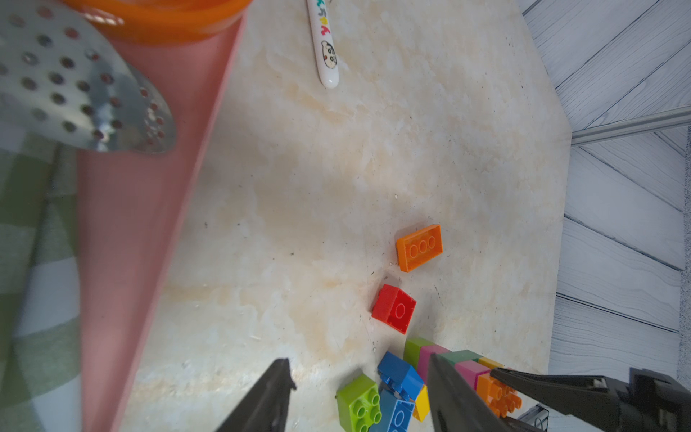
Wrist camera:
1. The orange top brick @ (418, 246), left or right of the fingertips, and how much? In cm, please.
6.7 cm to the right.
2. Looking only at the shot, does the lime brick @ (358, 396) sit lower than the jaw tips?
Yes.
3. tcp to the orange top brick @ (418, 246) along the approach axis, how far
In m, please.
0.153 m.
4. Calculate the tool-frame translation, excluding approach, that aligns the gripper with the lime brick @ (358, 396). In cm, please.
0.4 cm to the right / 11.8 cm down.
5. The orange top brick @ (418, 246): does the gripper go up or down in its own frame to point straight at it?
Down.
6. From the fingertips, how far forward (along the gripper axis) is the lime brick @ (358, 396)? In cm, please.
5.7 cm.
